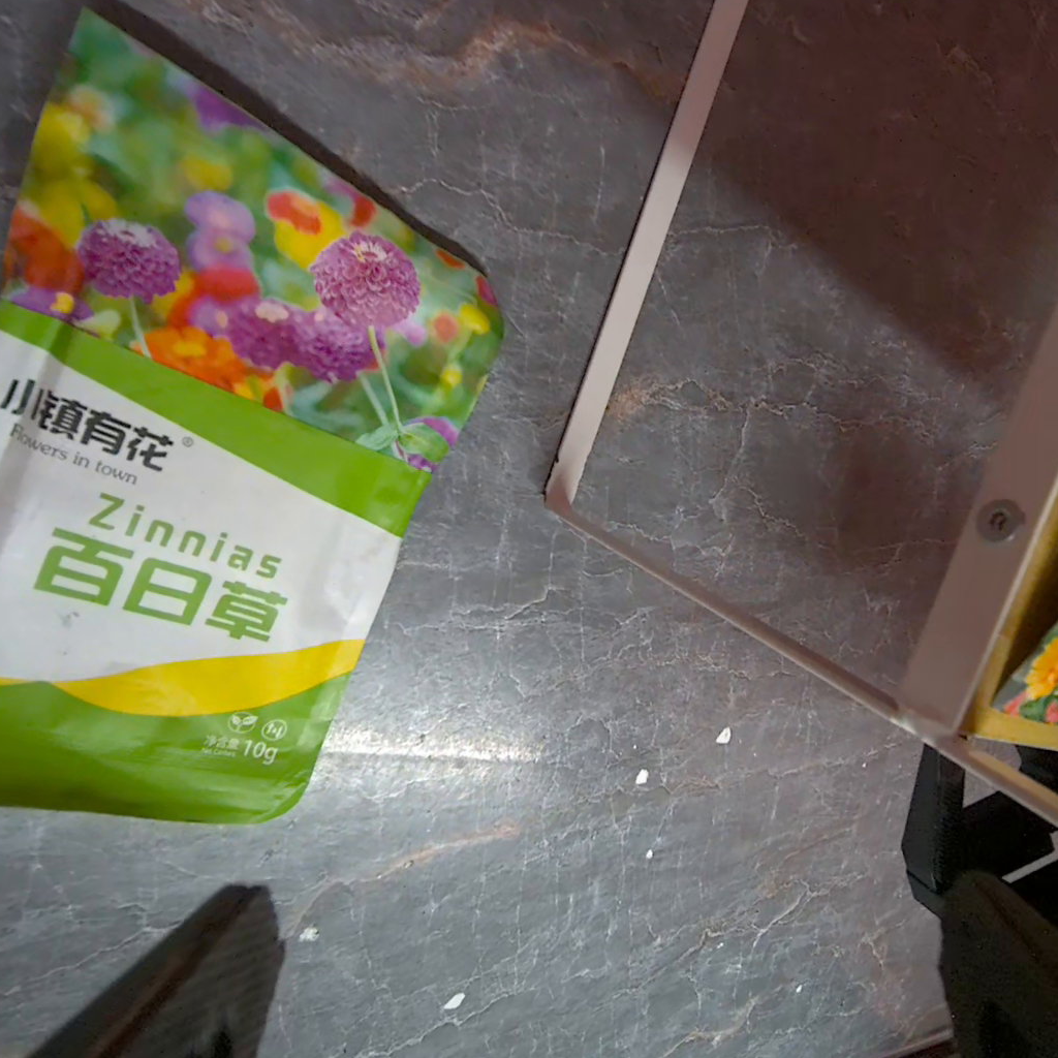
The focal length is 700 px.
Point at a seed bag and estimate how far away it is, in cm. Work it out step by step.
Pixel: (100, 638)
Endpoints: (35, 806), (302, 151)
Size in the image = √((302 - 35)² + (806 - 151)²) = 707 px
Physical size ≈ 17.3 cm
Distance = focal length · physical size / size in the image = 700 · 17.3 / 707 = 17.1 cm
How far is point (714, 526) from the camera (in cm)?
30.0
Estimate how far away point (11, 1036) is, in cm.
20.6
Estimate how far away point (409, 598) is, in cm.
23.5
